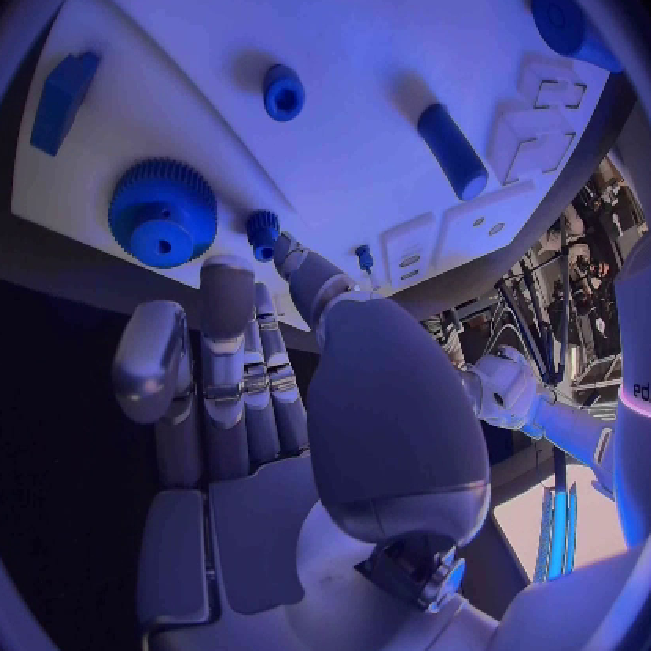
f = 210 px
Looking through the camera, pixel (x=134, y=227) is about 0.068m away.
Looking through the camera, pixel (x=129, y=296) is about 0.142m away.
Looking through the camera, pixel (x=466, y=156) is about 0.066m away.
